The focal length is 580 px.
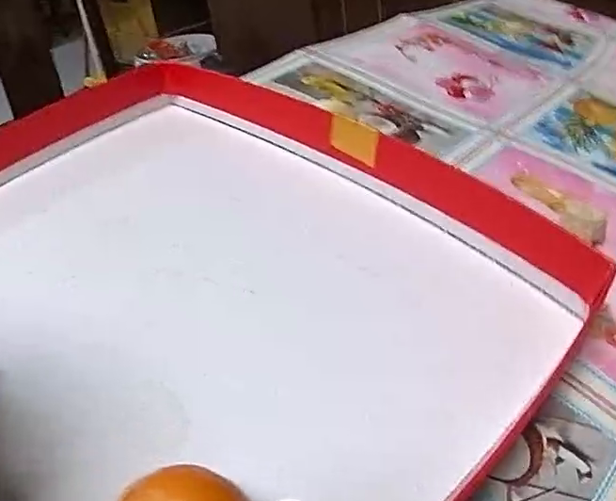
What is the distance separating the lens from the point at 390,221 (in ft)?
0.79

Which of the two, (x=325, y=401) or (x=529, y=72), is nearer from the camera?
(x=325, y=401)

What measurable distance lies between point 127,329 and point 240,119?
0.491 ft

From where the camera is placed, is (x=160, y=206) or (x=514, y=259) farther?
(x=160, y=206)

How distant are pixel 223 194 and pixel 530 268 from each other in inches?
5.20

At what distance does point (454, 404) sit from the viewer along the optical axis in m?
0.17

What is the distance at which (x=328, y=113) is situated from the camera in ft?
0.84

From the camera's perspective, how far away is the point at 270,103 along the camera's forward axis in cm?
28.1

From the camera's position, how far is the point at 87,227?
234 millimetres

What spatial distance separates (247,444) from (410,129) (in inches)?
8.85

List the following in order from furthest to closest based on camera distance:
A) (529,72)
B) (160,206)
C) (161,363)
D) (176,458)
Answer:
1. (529,72)
2. (160,206)
3. (161,363)
4. (176,458)

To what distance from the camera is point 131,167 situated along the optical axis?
0.27 meters

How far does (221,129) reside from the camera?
304 millimetres

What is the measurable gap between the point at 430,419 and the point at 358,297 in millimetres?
54

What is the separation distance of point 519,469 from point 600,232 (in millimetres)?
131

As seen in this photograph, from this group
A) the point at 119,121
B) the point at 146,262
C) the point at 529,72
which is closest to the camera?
the point at 146,262

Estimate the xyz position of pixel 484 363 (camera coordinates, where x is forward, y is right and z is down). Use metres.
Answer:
(0.182, 0.059, 0.033)

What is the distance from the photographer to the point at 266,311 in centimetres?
19.7

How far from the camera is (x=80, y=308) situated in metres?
0.20

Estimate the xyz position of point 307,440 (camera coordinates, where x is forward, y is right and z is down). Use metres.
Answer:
(0.157, 0.001, 0.052)

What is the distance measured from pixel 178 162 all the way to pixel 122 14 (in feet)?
6.88

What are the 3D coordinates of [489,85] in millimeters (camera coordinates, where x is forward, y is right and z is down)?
(388, 133, -119)

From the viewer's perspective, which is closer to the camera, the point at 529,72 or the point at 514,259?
the point at 514,259
